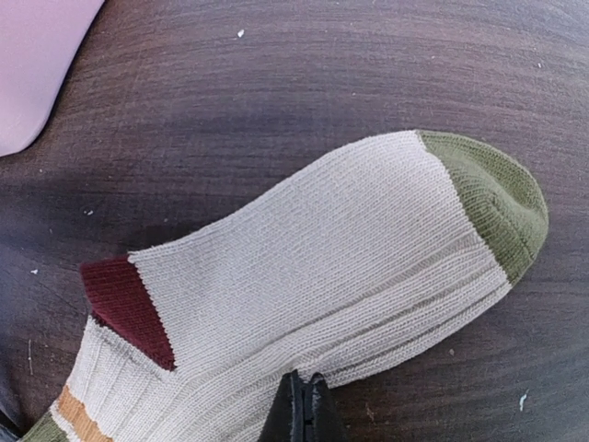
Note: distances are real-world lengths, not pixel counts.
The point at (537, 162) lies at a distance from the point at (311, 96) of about 10.3 centimetres.
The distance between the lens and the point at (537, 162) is 10.7 centimetres.
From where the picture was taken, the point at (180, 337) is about 9.9 centimetres away.
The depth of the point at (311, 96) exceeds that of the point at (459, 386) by 3.3 centimetres.
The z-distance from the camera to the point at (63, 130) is 13.5 centimetres.
